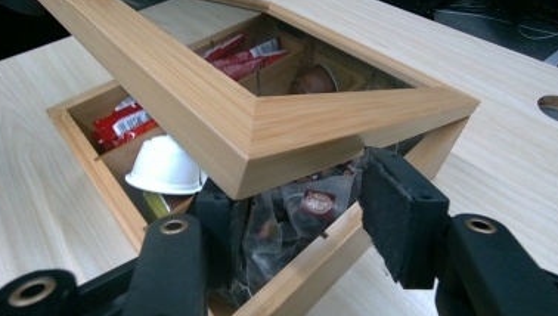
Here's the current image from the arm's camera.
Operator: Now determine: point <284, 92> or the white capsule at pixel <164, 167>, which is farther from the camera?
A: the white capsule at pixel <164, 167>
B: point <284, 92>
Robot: B
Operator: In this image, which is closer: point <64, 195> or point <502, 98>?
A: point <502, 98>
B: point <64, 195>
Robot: B
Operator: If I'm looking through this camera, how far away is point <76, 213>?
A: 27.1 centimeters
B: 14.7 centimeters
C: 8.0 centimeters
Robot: A
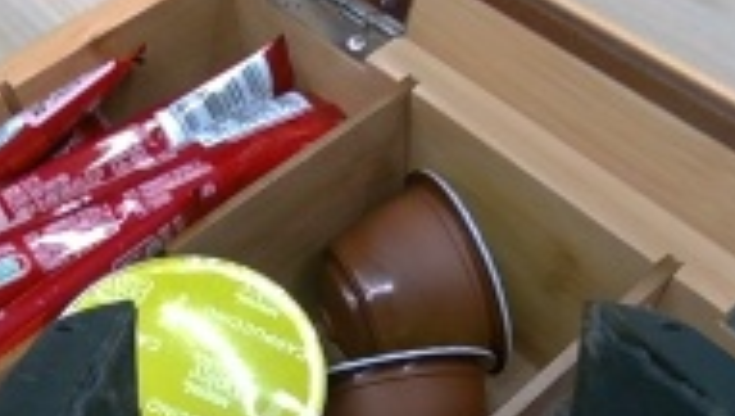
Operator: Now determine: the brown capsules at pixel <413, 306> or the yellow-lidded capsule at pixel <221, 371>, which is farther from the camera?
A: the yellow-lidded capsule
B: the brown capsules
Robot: B
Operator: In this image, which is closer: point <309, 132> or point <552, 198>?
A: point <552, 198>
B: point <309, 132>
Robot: A
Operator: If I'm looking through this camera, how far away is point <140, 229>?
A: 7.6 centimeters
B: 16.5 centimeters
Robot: B
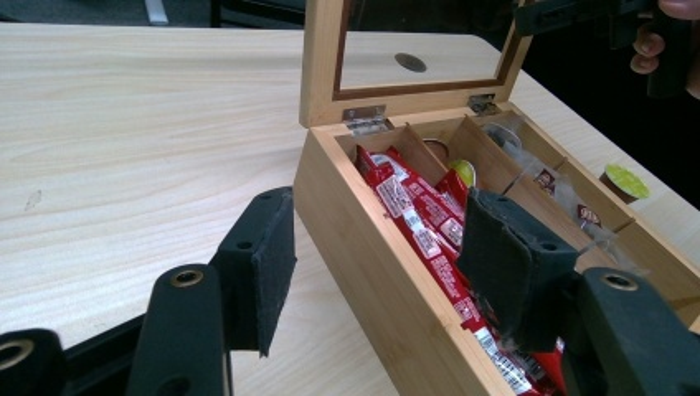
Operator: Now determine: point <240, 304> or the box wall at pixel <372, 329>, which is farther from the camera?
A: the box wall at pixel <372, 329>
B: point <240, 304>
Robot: A
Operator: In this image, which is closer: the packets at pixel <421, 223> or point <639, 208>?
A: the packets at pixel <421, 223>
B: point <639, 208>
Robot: A
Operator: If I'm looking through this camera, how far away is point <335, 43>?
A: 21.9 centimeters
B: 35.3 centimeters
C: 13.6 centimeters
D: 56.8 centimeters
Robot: A
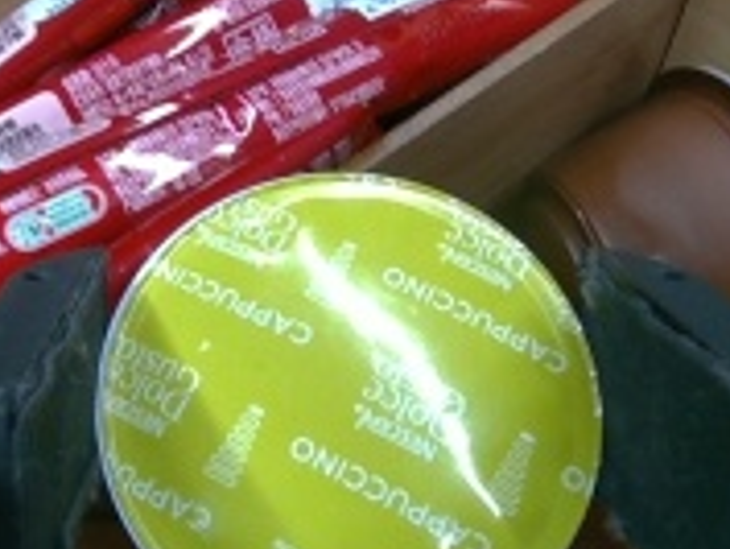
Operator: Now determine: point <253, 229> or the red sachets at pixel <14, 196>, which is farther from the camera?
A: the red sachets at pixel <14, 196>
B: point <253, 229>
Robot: A
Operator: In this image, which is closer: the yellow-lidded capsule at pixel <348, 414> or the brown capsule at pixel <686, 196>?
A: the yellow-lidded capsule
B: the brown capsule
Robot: A
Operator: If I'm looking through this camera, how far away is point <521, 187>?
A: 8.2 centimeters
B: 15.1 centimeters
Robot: B
